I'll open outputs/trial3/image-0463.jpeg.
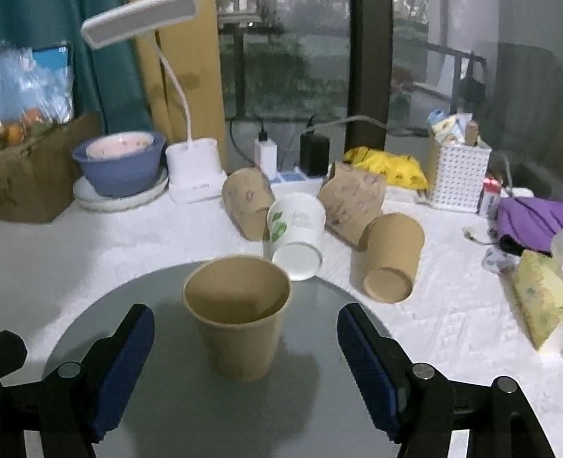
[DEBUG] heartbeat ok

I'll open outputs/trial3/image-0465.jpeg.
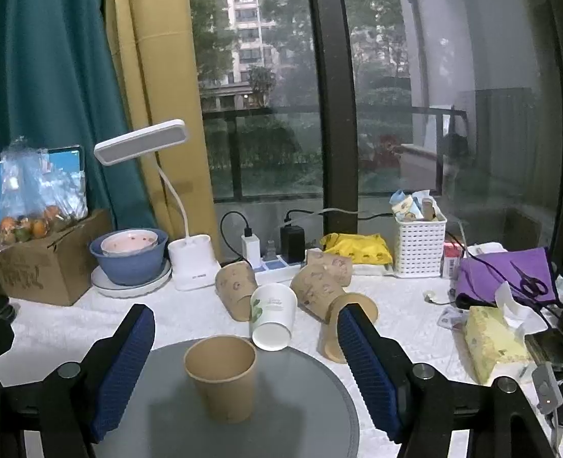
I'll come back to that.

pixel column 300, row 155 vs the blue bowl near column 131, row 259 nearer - the blue bowl near column 131, row 259
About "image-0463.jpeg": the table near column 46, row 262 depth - 329 mm
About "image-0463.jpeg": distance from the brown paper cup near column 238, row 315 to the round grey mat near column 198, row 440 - 106 mm
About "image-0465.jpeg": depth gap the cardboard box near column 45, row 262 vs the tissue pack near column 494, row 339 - 142 mm
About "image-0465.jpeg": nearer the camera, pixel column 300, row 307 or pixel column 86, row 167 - pixel column 300, row 307
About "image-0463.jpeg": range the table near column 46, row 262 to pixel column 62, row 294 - 82 mm
